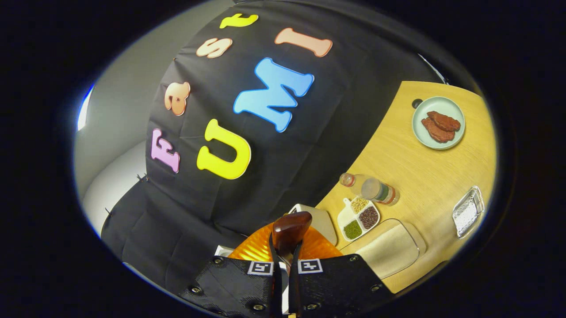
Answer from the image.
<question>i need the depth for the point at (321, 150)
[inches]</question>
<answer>25.1 inches.</answer>
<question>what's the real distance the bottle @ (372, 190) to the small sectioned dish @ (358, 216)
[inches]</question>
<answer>7.9 inches.</answer>
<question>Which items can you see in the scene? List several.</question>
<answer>Colorful letters, plate of brown food, sectioned dish, bottles, table, black cloth</answer>
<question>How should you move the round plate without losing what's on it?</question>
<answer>Keep it level and move slowly</answer>
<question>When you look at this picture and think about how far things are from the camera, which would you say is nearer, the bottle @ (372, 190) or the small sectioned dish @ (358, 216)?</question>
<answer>The bottle.</answer>
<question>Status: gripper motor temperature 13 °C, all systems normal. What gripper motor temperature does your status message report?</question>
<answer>13 °C</answer>
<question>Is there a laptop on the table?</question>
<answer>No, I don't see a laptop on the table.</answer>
